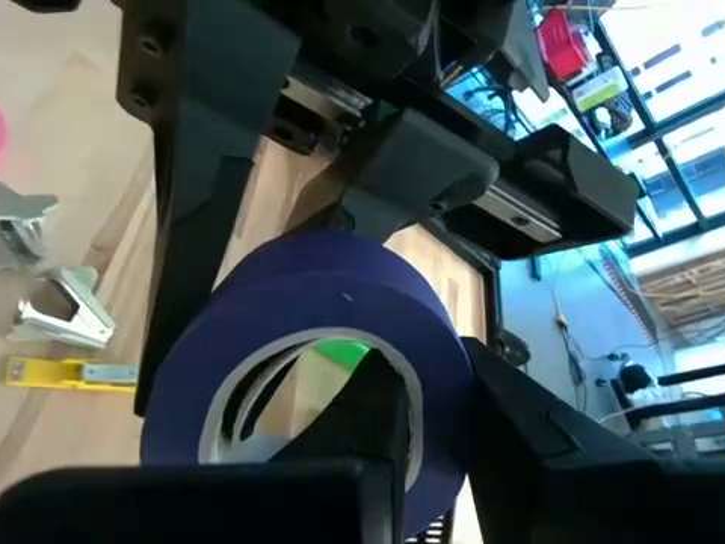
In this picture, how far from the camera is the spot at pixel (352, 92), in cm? In this image, the depth of the spot at pixel (352, 92) is roughly 11.7 cm.
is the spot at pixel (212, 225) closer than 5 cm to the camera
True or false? false
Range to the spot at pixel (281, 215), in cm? The spot at pixel (281, 215) lies at roughly 47.6 cm from the camera.
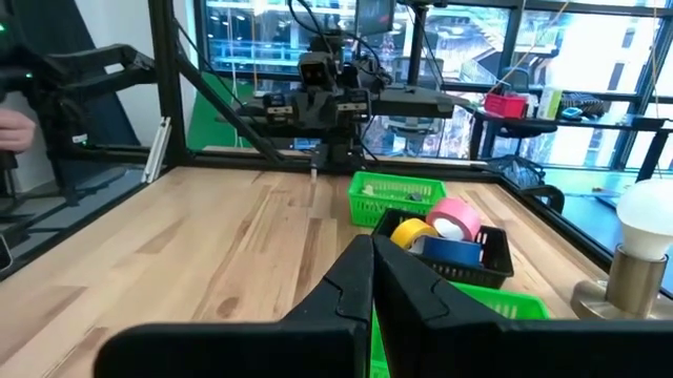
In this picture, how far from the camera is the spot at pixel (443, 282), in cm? In this image, the depth of the spot at pixel (443, 282) is roughly 7.3 cm.
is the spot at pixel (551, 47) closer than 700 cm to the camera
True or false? true
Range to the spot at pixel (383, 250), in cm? The spot at pixel (383, 250) lies at roughly 9.3 cm from the camera.
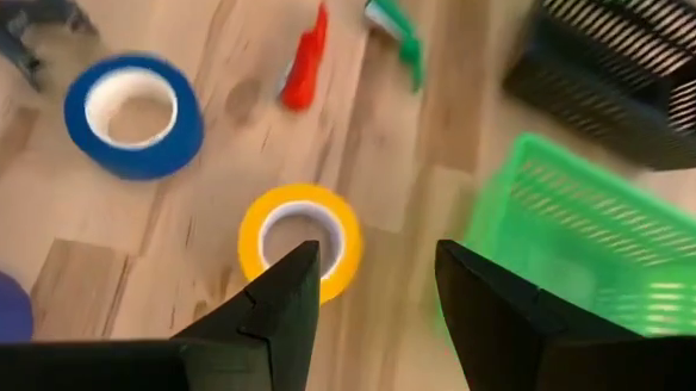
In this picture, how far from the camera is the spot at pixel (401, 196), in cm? In this image, the depth of the spot at pixel (401, 196) is roughly 23.8 cm.
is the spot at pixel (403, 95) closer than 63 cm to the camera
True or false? true
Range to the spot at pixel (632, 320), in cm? The spot at pixel (632, 320) lies at roughly 23.7 cm from the camera.
